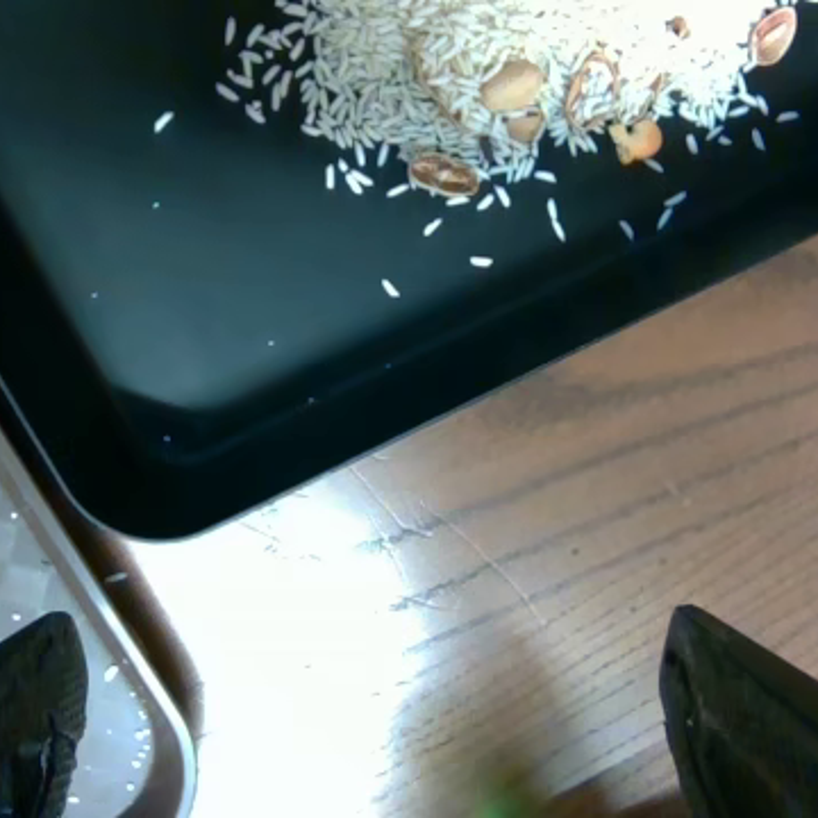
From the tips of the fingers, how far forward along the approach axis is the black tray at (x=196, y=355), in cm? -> 13.0
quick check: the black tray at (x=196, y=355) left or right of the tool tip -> left
